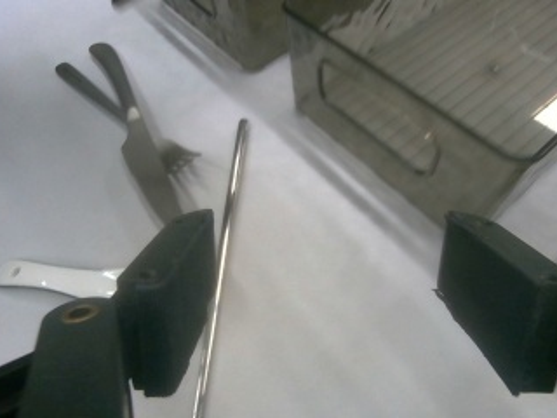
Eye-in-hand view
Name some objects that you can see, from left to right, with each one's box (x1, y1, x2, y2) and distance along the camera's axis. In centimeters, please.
- metal fork: [56, 63, 200, 174], 25.3 cm
- clear plastic bin: [164, 0, 287, 70], 26.4 cm

